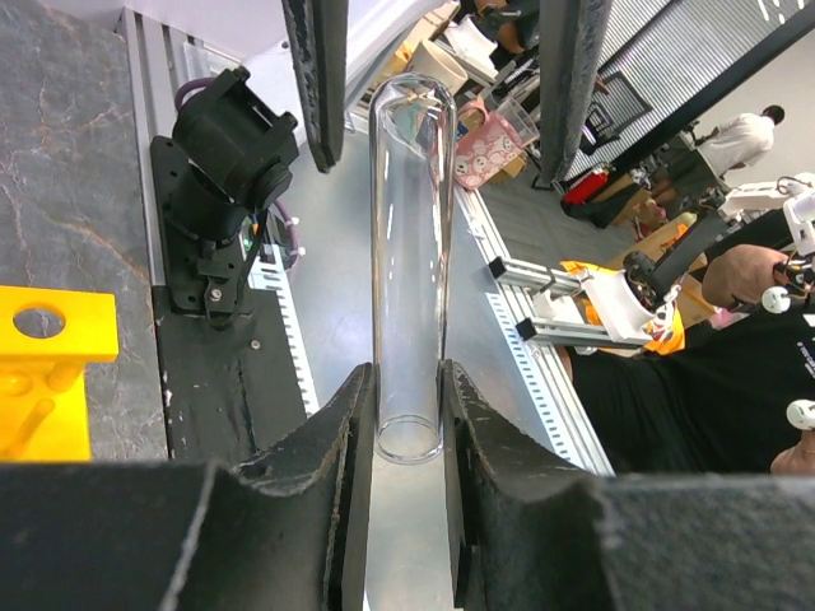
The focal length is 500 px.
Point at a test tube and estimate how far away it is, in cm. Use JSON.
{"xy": [411, 121], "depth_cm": 11.6}
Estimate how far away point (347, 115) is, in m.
0.742
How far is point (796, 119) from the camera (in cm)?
340.0
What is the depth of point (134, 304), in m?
0.387
